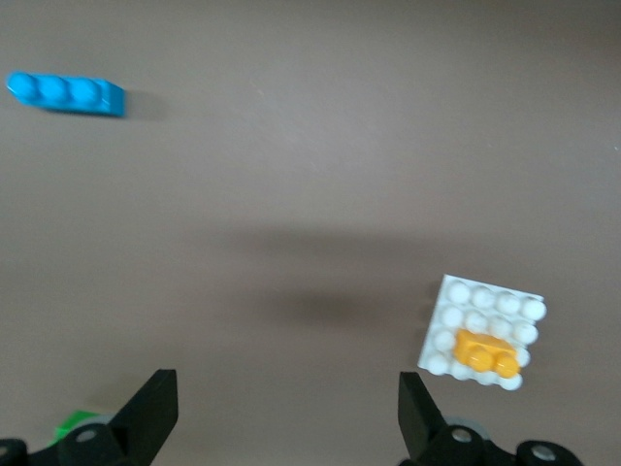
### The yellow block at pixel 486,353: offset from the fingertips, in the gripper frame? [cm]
Right by 21.0 cm; down by 9.5 cm; forward by 26.0 cm

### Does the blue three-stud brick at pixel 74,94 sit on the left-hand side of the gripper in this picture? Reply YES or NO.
YES

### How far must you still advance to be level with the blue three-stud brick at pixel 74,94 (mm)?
About 235 mm

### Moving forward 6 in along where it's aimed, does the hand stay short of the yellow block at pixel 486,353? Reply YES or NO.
YES

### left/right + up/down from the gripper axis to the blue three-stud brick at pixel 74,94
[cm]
Left by 23.6 cm; up by 18.9 cm

